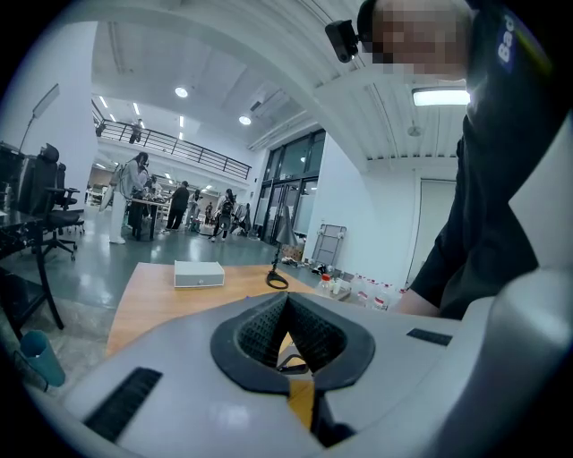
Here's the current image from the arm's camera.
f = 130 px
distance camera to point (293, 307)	0.3 feet
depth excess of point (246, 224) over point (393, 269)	10.8 feet
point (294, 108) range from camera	10.8 feet
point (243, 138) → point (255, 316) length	21.2 feet
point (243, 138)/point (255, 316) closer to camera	Point (255, 316)
